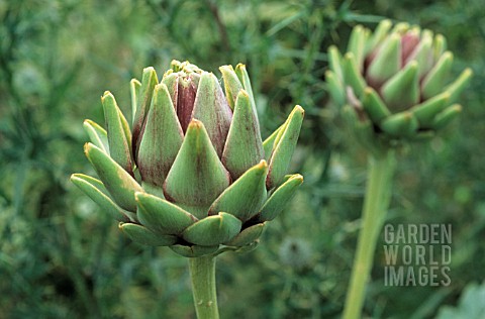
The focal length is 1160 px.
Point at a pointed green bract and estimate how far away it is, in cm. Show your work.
Position in the image: (159, 138)
Opposite edges: (154, 184), (166, 86)
Span in the image = √((166 - 154)² + (184 - 86)²) = 99 px
Actual span ≈ 4.3 cm
Depth = focal length × actual span / span in the image = 1160 × 4.3 / 99 = 50.4 cm
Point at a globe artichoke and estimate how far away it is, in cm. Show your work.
Position in the image: (190, 162)
Opposite edges: (85, 151), (301, 176)
Span in the image = √((301 - 85)² + (176 - 151)²) = 217 px
Actual span ≈ 9.5 cm
Depth = focal length × actual span / span in the image = 1160 × 9.5 / 217 = 50.8 cm
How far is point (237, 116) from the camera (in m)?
0.50
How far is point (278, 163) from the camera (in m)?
0.52
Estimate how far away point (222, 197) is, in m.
0.50
